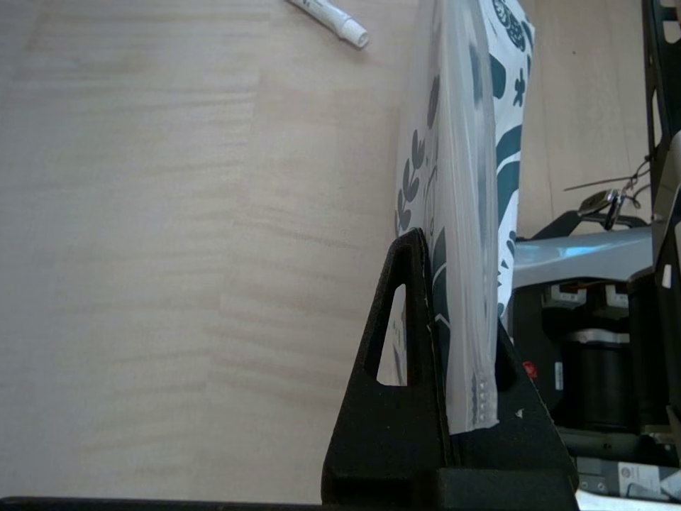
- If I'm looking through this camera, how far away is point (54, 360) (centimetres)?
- The distance from the camera to point (54, 360) is 20.6 centimetres.
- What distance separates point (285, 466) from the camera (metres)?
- From the lens, point (285, 466) is about 0.183 metres away.
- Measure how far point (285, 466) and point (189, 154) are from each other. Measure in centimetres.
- Point (189, 154) lies at a distance from point (285, 466) of about 15.6 centimetres.
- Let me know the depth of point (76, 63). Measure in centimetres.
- From the lens, point (76, 63) is about 26.8 centimetres away.
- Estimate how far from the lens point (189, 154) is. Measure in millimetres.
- From the lens, point (189, 154) is about 241 millimetres away.
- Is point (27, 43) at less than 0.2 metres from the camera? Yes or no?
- no
